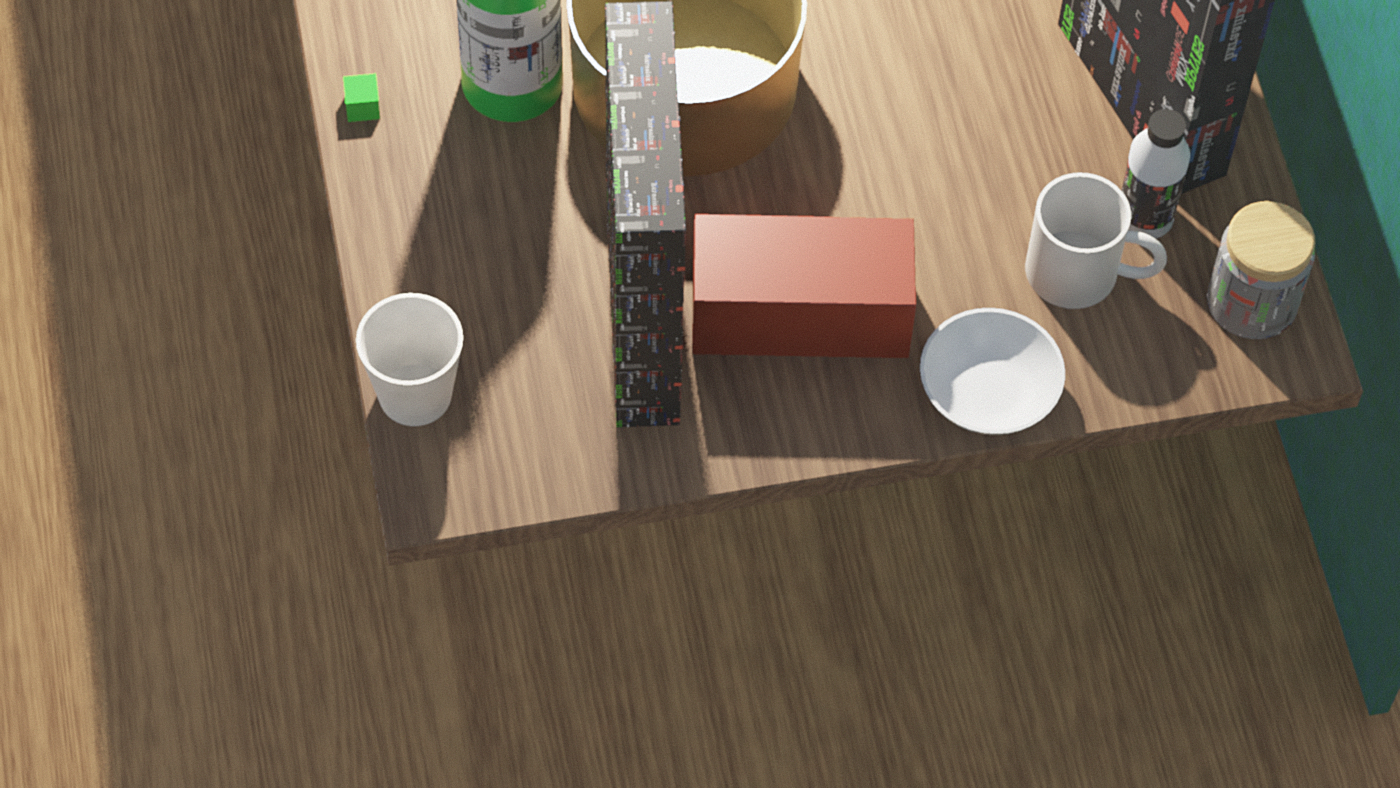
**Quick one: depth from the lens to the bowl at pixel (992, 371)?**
2.84 m

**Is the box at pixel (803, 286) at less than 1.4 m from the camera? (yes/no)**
No

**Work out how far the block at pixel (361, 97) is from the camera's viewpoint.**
2.94 m

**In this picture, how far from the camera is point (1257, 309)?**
2.82 m

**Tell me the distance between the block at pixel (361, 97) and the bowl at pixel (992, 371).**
0.59 m

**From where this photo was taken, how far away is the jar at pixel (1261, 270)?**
2.78 m

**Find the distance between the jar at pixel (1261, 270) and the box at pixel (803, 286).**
0.37 m

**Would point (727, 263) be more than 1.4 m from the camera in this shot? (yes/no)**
Yes

